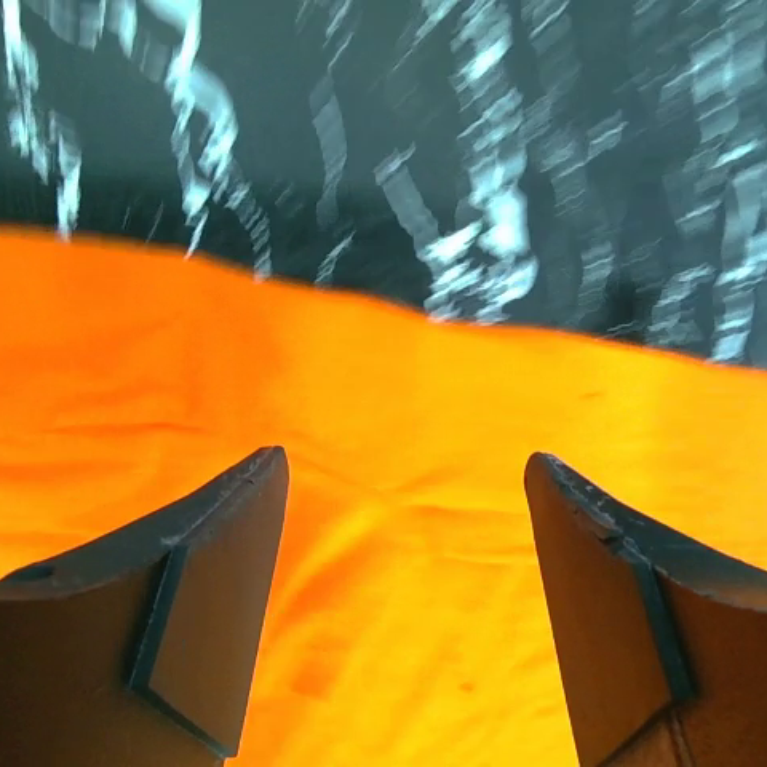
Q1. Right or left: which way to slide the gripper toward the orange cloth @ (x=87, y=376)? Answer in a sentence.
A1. In the photo, the orange cloth @ (x=87, y=376) is found to the left of the gripper.

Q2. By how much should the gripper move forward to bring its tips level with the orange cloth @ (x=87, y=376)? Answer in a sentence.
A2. Along where the gripper points, the separation between its tips and the orange cloth @ (x=87, y=376) is 1.9in.

